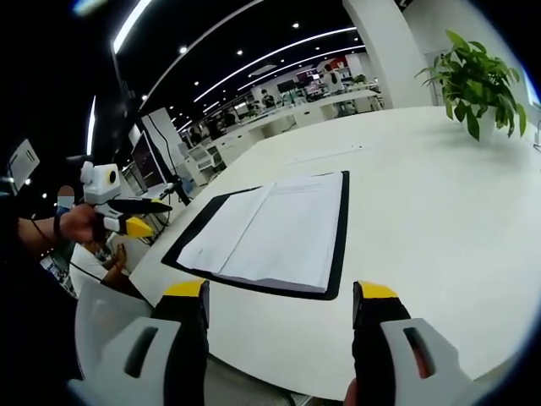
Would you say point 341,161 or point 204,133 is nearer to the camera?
point 341,161

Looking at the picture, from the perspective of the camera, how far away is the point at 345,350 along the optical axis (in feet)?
0.434

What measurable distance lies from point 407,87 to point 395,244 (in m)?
2.838

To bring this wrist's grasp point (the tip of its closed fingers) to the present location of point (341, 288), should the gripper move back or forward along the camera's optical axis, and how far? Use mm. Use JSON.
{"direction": "forward", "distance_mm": 72}

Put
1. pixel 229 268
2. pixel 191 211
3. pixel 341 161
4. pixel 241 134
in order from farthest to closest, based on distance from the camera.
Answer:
pixel 241 134 > pixel 191 211 > pixel 341 161 > pixel 229 268

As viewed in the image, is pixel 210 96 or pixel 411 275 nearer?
pixel 411 275

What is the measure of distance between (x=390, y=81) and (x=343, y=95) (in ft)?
2.874

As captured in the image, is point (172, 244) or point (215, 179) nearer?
point (172, 244)

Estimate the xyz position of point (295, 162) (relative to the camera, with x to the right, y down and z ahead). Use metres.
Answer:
(0.062, -0.152, 0.602)

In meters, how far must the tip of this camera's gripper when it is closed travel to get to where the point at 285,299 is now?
0.112

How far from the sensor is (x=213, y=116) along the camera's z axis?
5.126 metres

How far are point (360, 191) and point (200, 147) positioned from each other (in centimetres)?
331.7

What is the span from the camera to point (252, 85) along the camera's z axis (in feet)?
16.967

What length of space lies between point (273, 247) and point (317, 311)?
13.6cm

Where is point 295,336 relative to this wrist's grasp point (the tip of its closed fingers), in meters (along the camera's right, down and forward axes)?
(0.017, 0.089, 0.044)

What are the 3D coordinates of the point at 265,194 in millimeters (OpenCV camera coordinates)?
(-30, -31, 468)

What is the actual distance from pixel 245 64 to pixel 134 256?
542.8 cm

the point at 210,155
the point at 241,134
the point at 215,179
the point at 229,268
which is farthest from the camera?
the point at 210,155

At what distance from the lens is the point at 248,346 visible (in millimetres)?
175

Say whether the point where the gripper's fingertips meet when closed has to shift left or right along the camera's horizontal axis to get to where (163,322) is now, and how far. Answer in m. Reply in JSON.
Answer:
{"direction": "left", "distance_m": 0.047}

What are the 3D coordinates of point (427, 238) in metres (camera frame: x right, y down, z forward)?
(0.213, 0.045, 0.185)

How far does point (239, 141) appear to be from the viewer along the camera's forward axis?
269.1 centimetres

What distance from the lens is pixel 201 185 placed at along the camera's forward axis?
11.931ft

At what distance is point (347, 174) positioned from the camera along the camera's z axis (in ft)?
1.327

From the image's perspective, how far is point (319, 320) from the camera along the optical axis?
17.5cm

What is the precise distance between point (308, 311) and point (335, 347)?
0.060 metres

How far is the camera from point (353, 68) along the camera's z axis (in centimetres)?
495.6
